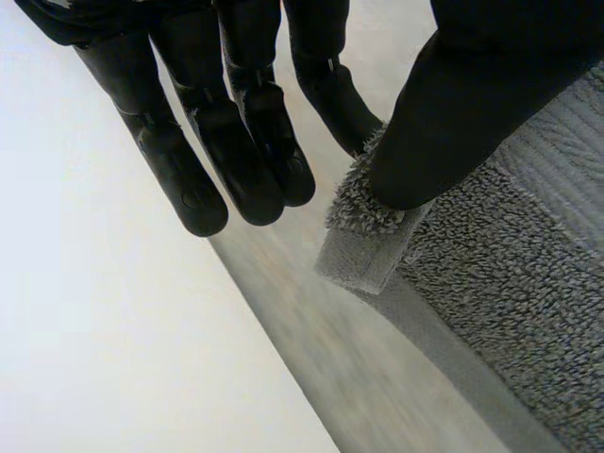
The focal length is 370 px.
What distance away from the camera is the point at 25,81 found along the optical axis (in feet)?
2.066

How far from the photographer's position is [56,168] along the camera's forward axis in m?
0.562

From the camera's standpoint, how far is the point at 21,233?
474 mm

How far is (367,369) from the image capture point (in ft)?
1.785

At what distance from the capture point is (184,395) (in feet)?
1.500

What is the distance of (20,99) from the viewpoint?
1.979 feet

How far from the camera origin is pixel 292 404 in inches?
20.72

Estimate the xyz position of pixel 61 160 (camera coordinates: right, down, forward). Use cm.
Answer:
(-37.9, -10.8, 57.7)

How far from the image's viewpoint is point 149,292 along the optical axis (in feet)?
1.714

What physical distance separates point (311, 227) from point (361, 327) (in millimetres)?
172

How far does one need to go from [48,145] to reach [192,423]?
475mm

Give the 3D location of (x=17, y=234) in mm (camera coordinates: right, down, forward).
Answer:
(-366, 6, 470)

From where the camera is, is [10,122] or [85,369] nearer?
[85,369]

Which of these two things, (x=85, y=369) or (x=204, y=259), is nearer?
(x=85, y=369)

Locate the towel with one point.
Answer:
[528, 284]

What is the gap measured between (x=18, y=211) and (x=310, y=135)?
0.436m

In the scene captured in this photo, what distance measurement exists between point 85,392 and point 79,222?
241 millimetres
